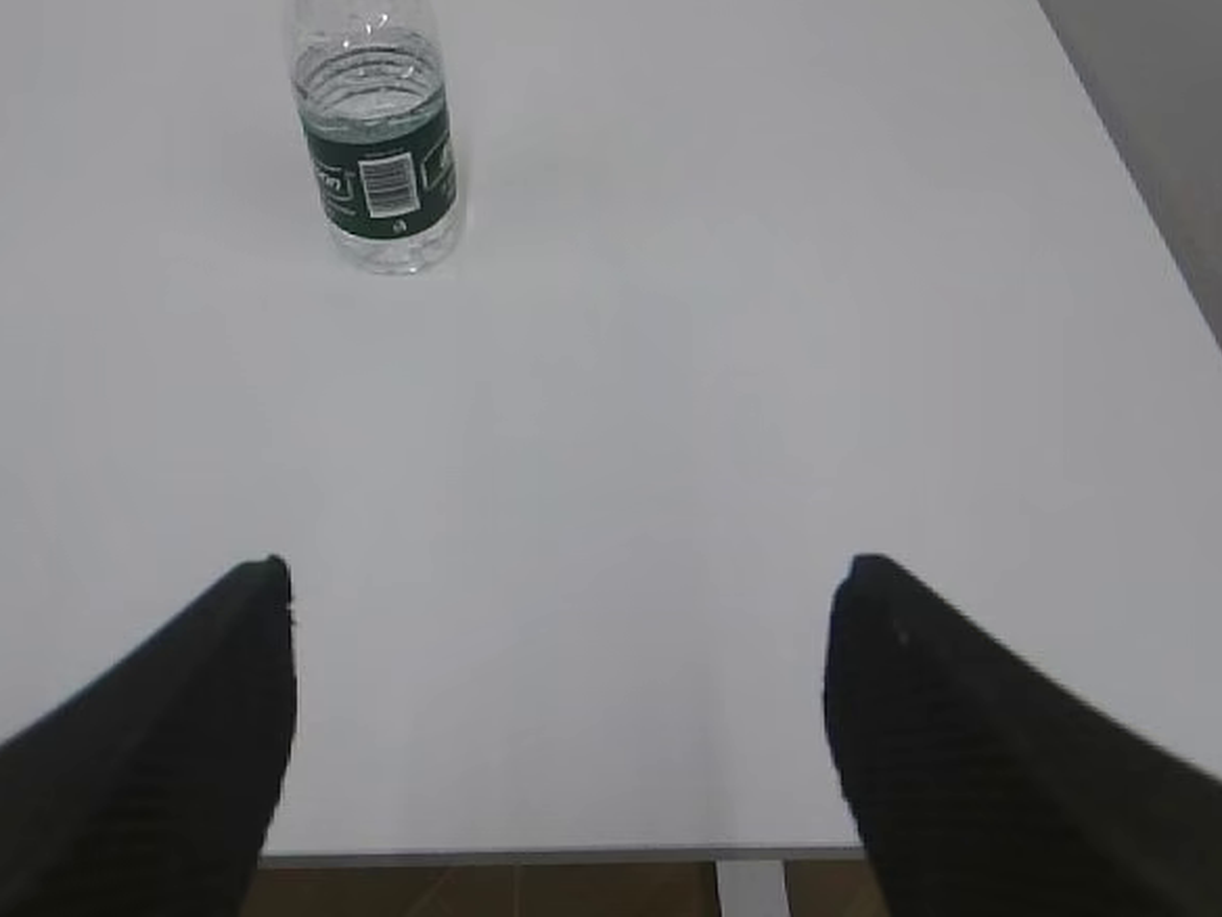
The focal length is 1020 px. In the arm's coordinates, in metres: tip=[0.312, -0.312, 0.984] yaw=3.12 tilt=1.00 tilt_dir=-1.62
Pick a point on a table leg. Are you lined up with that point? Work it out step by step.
Table leg: pixel (752, 886)
Where the gripper would land if lowered straight down: (514, 862)
Offset right in the image ≈ 0.070 m
Offset up in the image ≈ -0.007 m
Image right, in the arm's axes = (cos(yaw), sin(yaw)) = (cos(3.12), sin(3.12)) = (-1.000, 0.022)
Image up, in the arm's axes = (-sin(yaw), cos(yaw)) = (-0.022, -1.000)
Move = offset right × image right + offset up × image up = 0.070 × (-1.000, 0.022) + (-0.007) × (-0.022, -1.000) = (-0.070, 0.009) m
New position = tip + move = (0.312, -0.312) + (-0.070, 0.009) = (0.242, -0.303) m
Distance to move = √((-0.070)² + 0.009²) = 0.071 m
Lined up (within 0.02 m)? 0.071 ≥ 0.02, so no
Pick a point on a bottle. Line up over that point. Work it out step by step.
Bottle: pixel (375, 112)
Where the gripper would land if lowered straight down: (514, 862)
Offset right in the image ≈ -0.053 m
Offset up in the image ≈ 0.247 m
Image right, in the arm's axes = (cos(yaw), sin(yaw)) = (cos(3.12), sin(3.12)) = (-1.000, 0.022)
Image up, in the arm's axes = (-sin(yaw), cos(yaw)) = (-0.022, -1.000)
Move = offset right × image right + offset up × image up = -0.053 × (-1.000, 0.022) + 0.247 × (-0.022, -1.000) = (0.048, -0.248) m
New position = tip + move = (0.312, -0.312) + (0.048, -0.248) = (0.360, -0.560) m
Distance to move = √(0.048² + (-0.248)²) = 0.253 m
Lined up to begin with (within 0.02 m)? 0.253 ≥ 0.02, so no
